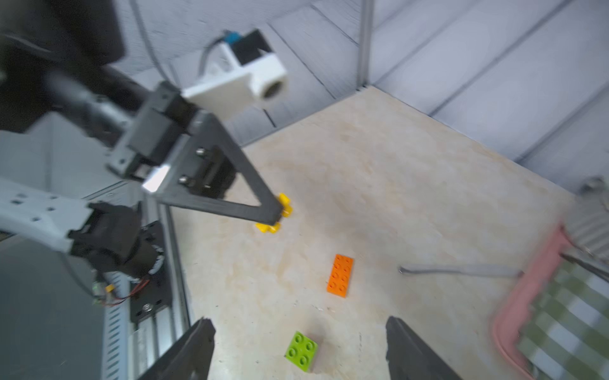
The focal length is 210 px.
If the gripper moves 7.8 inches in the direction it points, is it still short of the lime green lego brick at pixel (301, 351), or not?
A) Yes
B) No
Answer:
B)
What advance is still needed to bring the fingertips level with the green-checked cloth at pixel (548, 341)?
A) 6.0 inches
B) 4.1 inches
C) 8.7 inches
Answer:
B)
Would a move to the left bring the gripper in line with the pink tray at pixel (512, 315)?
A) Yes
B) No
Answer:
B)
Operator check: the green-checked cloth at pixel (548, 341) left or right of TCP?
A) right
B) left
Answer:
A)
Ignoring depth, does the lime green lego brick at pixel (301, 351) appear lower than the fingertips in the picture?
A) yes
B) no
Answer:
A)
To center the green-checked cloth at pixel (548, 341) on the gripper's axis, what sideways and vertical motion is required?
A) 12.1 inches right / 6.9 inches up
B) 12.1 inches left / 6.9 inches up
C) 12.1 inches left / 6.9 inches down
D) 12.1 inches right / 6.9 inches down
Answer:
D)
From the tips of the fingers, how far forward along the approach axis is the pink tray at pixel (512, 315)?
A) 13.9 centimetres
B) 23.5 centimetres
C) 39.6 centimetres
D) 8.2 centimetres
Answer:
A)
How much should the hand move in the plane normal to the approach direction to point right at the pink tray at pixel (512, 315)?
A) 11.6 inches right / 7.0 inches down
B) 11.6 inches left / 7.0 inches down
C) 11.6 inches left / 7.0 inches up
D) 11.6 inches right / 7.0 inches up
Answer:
A)
